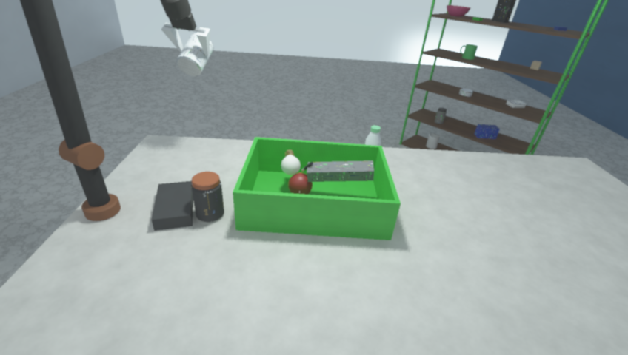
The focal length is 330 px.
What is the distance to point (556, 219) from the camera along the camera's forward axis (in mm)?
963

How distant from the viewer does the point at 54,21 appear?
621 millimetres

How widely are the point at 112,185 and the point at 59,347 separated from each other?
50.7 cm

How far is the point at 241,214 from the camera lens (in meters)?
0.804

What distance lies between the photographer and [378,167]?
99.7 centimetres

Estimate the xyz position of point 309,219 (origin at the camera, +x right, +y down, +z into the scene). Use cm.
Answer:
(-1.0, 10.4, 80.7)

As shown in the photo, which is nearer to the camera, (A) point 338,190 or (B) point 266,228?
(B) point 266,228

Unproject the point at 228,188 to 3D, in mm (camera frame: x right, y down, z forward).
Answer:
(-258, 35, 983)

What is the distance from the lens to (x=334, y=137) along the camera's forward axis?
2740mm

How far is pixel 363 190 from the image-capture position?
3.341 feet

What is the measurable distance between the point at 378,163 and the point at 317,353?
585 mm

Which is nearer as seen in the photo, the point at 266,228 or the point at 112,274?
the point at 112,274

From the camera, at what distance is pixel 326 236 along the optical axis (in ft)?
2.745

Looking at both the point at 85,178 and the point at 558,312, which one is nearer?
the point at 558,312

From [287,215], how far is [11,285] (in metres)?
0.577

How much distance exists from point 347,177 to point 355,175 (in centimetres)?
2.1

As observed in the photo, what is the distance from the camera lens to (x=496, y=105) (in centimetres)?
216.6

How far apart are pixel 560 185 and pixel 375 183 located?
0.671m

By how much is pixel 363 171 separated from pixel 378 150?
0.155 m

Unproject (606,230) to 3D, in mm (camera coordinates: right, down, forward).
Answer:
(838, 152, 934)

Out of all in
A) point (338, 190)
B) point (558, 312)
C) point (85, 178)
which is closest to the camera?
point (558, 312)

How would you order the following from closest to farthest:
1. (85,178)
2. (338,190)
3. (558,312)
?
(558,312), (85,178), (338,190)

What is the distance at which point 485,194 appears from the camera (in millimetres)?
1051
